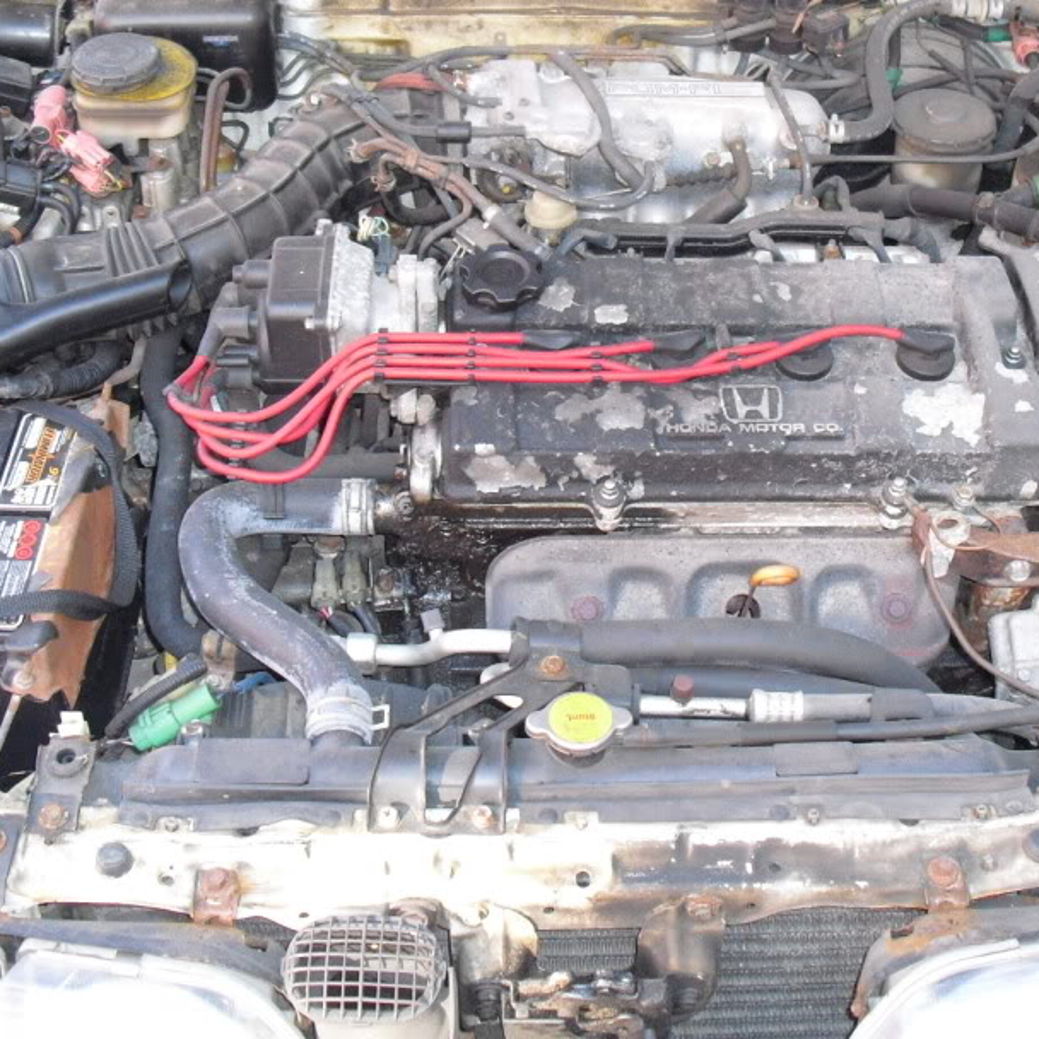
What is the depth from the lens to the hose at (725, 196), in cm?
153.5
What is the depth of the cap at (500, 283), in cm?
129.0
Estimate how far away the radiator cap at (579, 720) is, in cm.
103.0
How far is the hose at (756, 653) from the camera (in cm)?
132.1
